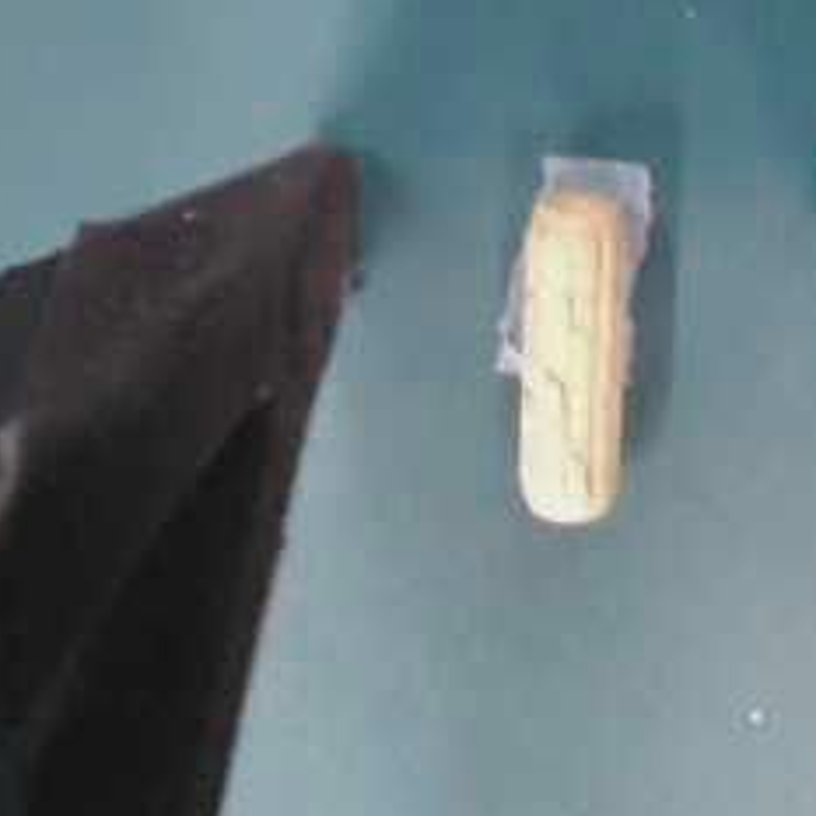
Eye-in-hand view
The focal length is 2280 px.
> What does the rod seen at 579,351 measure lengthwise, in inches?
around 1 in
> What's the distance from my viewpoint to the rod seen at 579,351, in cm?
Approximately 18 cm.
